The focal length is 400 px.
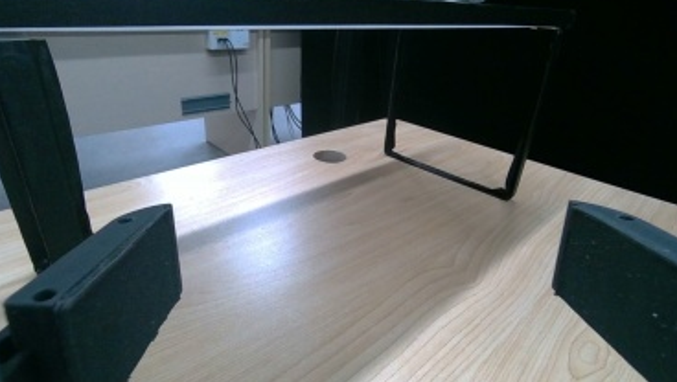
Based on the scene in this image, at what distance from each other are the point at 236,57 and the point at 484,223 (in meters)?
1.490

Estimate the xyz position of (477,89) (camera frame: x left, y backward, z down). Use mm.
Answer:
(-441, -1289, -325)

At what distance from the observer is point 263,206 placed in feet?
1.799

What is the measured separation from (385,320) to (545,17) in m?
0.379

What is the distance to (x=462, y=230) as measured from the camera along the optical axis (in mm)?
525

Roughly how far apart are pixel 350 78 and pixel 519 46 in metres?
0.687

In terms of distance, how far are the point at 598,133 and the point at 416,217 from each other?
75.5cm

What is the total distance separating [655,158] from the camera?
0.948 meters

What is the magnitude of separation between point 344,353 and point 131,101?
151.4cm

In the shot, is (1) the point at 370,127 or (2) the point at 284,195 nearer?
(2) the point at 284,195

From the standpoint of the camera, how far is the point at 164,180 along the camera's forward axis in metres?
0.605

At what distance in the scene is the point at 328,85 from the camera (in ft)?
5.620

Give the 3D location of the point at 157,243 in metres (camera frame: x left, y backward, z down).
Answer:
(0.037, -0.079, 0.011)

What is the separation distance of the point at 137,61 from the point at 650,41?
1570 mm

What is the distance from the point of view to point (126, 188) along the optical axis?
569 millimetres

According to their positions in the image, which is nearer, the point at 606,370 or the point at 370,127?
the point at 606,370

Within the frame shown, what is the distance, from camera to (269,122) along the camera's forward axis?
1962 mm

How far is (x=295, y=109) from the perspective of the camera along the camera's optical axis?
2.090 meters

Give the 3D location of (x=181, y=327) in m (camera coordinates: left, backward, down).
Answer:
(0.134, -0.333, 0.116)

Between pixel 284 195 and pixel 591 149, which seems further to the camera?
pixel 591 149

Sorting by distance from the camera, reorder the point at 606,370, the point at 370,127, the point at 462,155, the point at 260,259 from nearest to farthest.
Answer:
the point at 606,370 < the point at 260,259 < the point at 462,155 < the point at 370,127

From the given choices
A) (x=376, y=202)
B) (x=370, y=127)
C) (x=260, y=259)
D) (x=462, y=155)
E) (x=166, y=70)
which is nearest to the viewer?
(x=260, y=259)

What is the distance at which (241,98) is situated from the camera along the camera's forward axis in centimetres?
182.6
